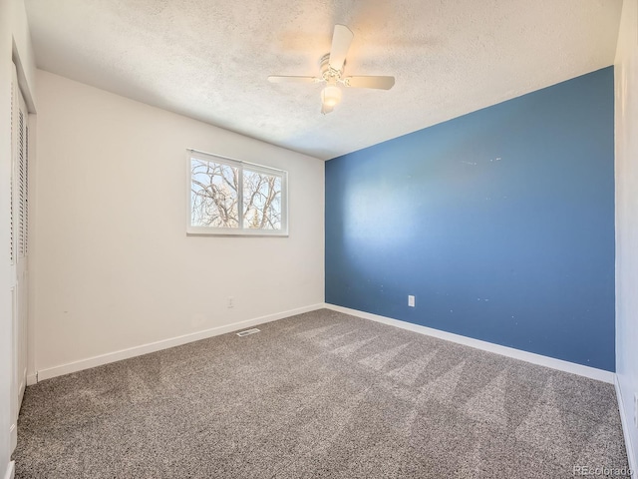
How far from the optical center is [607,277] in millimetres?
2047

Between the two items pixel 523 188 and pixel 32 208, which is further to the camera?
pixel 523 188

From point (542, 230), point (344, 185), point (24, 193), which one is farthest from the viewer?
point (344, 185)

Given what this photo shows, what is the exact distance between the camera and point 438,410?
170cm

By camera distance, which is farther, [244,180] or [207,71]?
[244,180]

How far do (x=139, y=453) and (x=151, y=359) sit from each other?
1.25m

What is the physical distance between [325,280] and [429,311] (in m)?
1.75

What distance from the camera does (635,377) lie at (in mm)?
1299

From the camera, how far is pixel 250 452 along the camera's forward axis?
4.45 ft

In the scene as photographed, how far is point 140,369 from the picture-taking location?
2.24m

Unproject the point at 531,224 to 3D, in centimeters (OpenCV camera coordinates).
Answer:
(194, -14, 241)

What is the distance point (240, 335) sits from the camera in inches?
120

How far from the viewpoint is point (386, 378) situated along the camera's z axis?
6.87 ft

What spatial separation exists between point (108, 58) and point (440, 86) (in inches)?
103

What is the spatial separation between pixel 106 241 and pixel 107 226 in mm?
143

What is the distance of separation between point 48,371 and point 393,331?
10.5ft

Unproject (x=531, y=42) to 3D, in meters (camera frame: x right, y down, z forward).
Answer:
(1.43, -1.32, 1.78)

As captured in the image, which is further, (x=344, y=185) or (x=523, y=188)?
(x=344, y=185)

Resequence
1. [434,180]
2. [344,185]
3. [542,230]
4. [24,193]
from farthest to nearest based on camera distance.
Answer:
[344,185], [434,180], [542,230], [24,193]

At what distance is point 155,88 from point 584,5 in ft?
9.99

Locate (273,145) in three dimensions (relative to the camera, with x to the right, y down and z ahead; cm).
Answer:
(-63, -132, 369)

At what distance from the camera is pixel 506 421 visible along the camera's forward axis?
159 cm

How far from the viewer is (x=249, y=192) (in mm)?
3506
